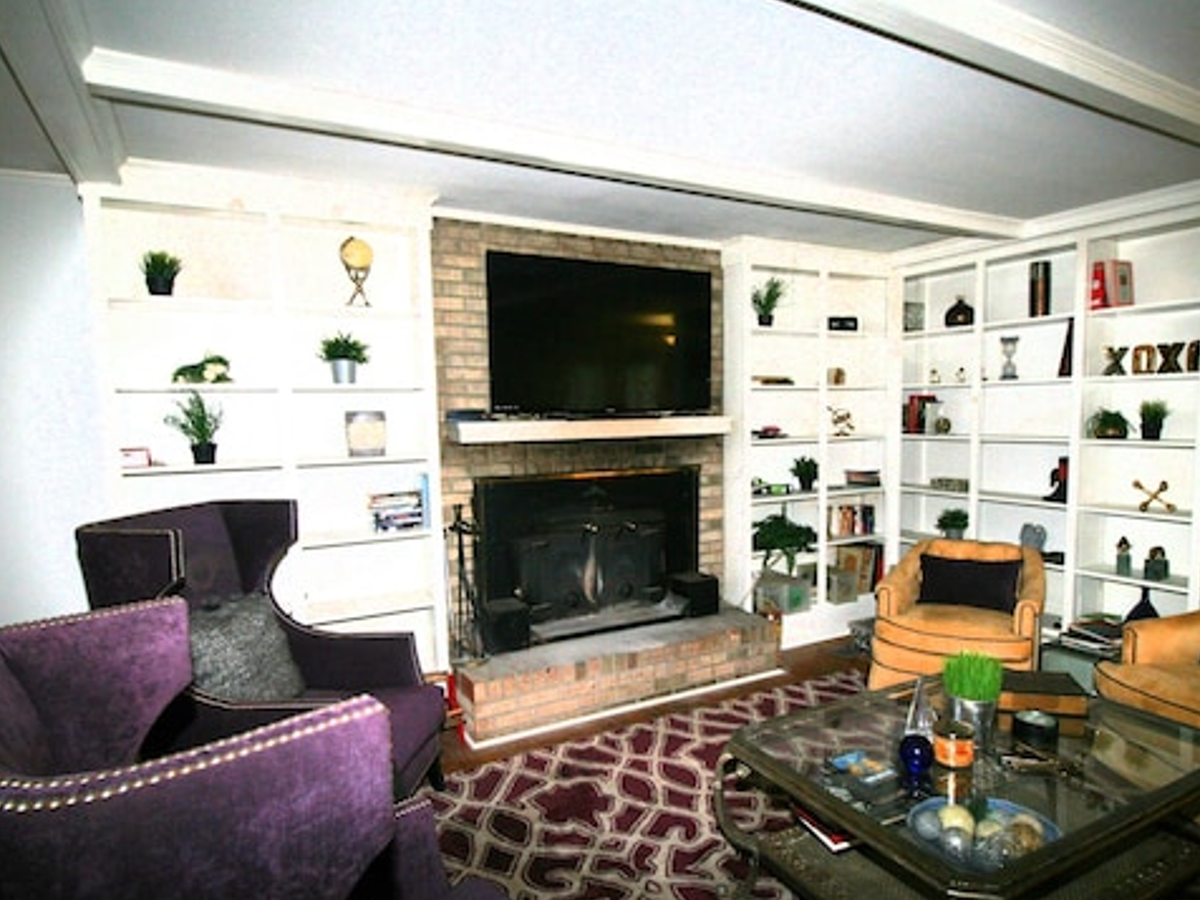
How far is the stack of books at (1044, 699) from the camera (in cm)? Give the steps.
Edges: (998, 703), (1090, 703)
Physical span: about 31.8 cm
Apparent span = 1090 - 998 = 92 px
Focal length: about 730 px
Distance from the camera = focal length * physical span / apparent span = 730 * 31.8 / 92 = 252.3 cm
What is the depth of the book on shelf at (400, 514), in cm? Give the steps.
Edges: (368, 510), (425, 510)
Physical span: about 28.9 cm
Apparent span = 425 - 368 = 57 px
Distance from the camera = focal length * physical span / apparent span = 730 * 28.9 / 57 = 370.1 cm
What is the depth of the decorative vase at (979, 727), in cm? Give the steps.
Edges: (978, 700), (978, 760)
Physical span: about 19.3 cm
Apparent span = 760 - 700 = 60 px
Distance from the camera = focal length * physical span / apparent span = 730 * 19.3 / 60 = 234.8 cm
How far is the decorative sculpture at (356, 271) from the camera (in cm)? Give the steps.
Edges: (356, 235), (356, 306)
Physical span: about 34.8 cm
Apparent span = 306 - 235 = 71 px
Distance from the camera = focal length * physical span / apparent span = 730 * 34.8 / 71 = 357.8 cm
